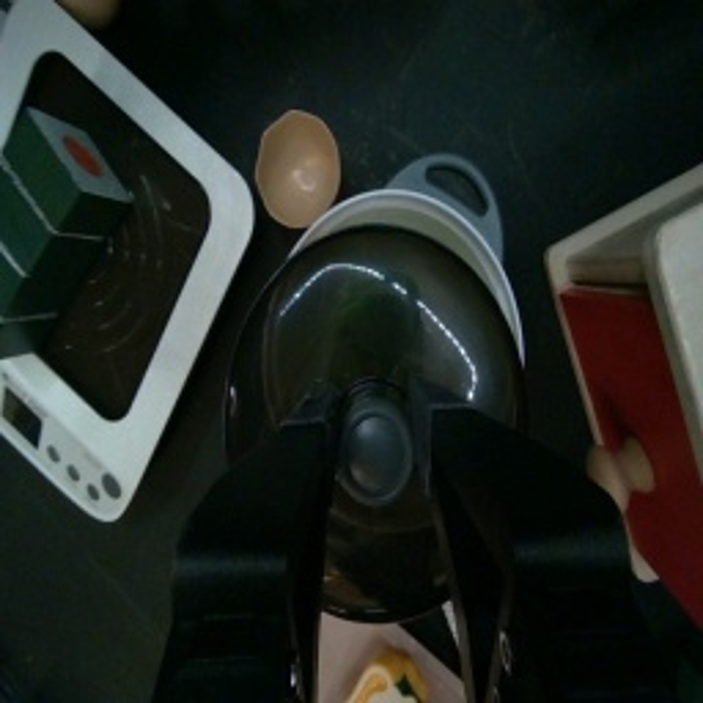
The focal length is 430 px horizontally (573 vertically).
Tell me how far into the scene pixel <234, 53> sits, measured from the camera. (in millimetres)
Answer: Approx. 246 millimetres.
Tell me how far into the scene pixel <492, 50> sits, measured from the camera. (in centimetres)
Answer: Approx. 23.1 centimetres.
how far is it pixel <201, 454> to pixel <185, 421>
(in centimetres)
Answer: Approx. 1.9 centimetres.
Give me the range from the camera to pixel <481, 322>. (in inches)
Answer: Approx. 5.8 inches.
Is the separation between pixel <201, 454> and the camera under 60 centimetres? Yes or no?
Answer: Yes.
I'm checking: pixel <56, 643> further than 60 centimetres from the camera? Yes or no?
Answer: No.
